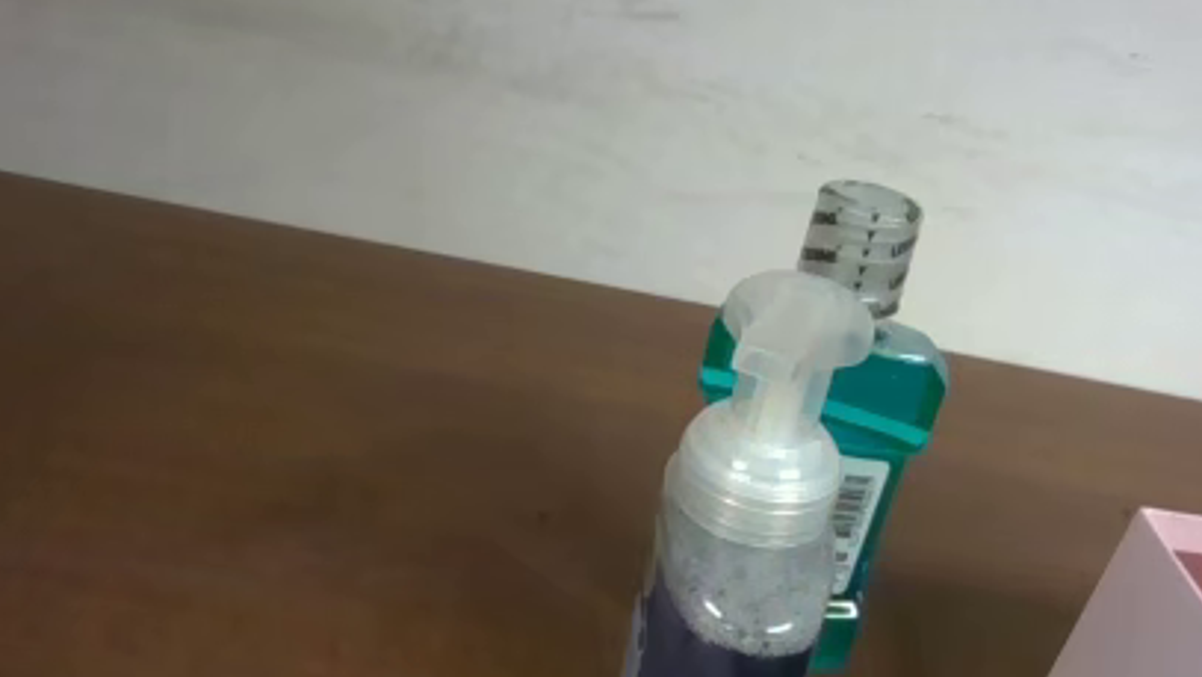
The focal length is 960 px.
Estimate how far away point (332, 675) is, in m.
0.31
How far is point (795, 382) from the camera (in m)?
0.22
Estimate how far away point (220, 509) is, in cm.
37.0
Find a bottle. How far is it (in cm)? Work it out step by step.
Position in the image: (727, 613)
Endpoints: (653, 553), (827, 591)
Size in pixels = sqrt((827 - 653)^2 + (591 - 553)^2) = 178 px
Real size: about 4.5 cm
Distance = focal length * real size / size in pixels = 960 * 4.5 / 178 = 24.3 cm
